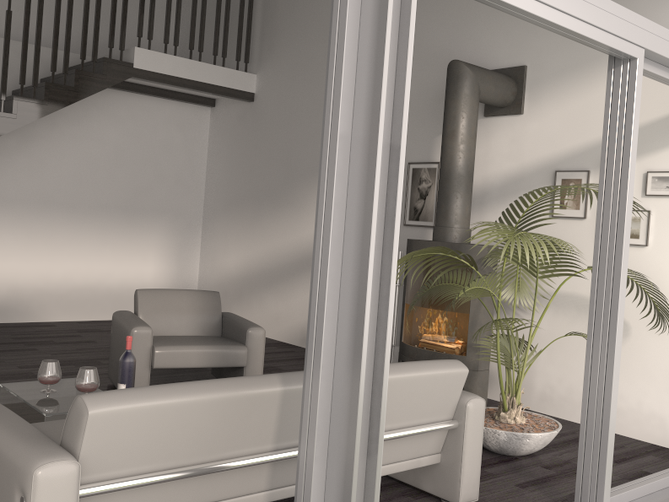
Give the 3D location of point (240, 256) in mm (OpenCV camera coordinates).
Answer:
(-1112, 68, 8908)

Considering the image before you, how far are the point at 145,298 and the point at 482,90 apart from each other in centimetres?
299

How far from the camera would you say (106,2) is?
380 inches

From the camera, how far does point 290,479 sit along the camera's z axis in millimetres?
3000

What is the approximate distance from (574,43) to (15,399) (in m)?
4.43

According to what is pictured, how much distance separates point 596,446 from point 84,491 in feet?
7.43

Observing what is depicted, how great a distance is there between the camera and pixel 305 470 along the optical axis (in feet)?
7.93

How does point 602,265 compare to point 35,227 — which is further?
point 35,227

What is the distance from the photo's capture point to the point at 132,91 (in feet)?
28.9

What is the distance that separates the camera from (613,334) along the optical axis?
3394mm

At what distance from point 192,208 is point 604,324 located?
6855mm

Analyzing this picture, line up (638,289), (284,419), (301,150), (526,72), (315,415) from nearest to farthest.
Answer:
(315,415), (284,419), (638,289), (526,72), (301,150)

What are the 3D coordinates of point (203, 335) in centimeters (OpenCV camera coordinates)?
(-100, 64, 580)

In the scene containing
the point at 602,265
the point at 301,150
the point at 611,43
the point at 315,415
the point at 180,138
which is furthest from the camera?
the point at 180,138

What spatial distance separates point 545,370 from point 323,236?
372cm

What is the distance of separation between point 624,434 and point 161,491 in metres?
3.61

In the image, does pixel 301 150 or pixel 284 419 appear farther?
pixel 301 150

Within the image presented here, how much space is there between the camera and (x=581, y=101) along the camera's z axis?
214 inches

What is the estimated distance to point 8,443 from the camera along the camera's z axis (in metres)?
2.44

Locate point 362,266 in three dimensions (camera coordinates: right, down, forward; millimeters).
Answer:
(87, 47, 2326)

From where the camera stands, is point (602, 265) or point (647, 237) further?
point (647, 237)

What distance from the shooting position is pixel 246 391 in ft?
8.83

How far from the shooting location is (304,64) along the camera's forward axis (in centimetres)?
808
